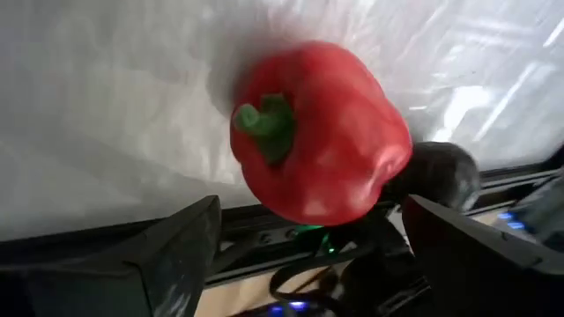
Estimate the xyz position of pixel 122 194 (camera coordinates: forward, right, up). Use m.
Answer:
(0.169, -0.097, -0.019)

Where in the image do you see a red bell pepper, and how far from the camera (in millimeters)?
(318,132), 118 millimeters

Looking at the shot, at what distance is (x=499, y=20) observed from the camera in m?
0.195

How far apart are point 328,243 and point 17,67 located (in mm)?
218

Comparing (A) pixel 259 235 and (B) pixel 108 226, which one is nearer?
(B) pixel 108 226

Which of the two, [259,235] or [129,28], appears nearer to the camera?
[129,28]

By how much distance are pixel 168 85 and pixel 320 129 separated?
0.078 metres

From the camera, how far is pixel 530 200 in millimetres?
450

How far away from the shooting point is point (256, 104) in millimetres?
142

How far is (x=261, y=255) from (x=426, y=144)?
0.164 m

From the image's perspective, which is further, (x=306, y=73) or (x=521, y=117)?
(x=521, y=117)

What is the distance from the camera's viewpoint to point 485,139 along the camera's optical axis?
29.3 centimetres

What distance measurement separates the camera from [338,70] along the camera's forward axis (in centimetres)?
12.7

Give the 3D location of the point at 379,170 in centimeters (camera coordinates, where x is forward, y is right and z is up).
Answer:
(12.5, 4.1, -0.4)

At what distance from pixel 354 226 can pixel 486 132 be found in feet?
0.586

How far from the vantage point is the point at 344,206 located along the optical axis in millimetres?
132

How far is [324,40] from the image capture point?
156mm

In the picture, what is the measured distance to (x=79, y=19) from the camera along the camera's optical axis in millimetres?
111
